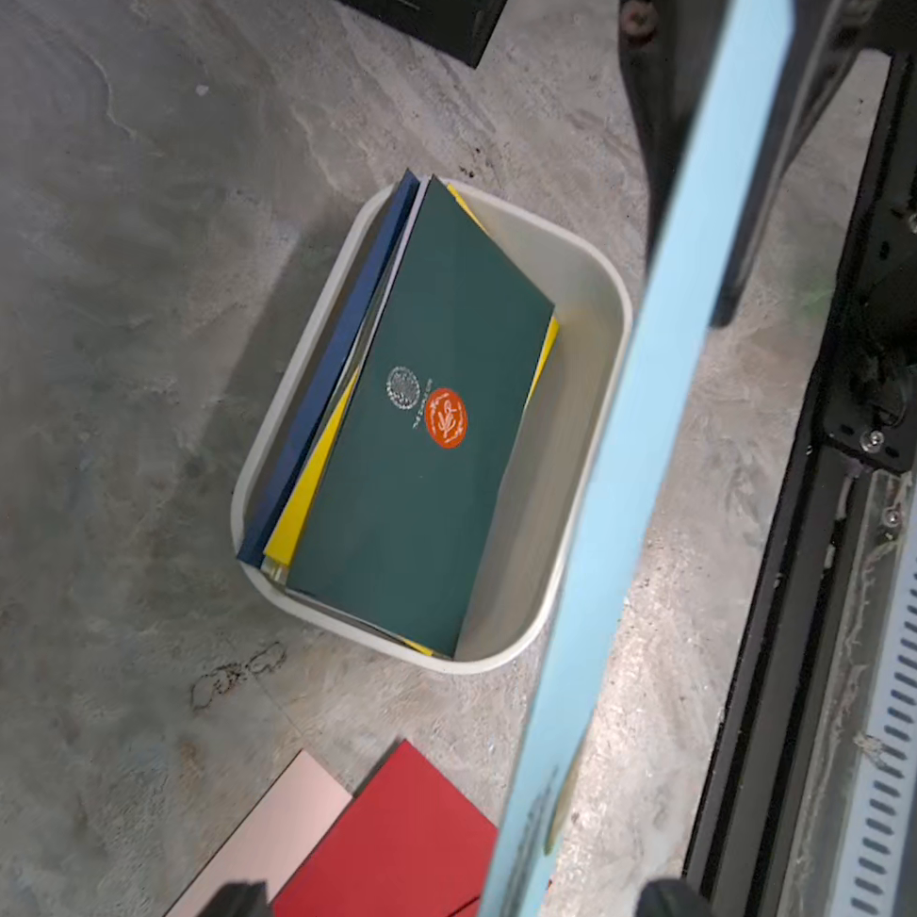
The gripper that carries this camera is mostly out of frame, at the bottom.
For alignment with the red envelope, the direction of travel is left.
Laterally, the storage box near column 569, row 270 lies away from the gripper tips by 0.069 meters right.
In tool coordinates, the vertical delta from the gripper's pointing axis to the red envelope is 0.225 meters down.
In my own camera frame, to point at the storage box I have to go up.
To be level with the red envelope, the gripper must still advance 0.156 meters.
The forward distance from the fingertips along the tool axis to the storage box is 0.342 meters.
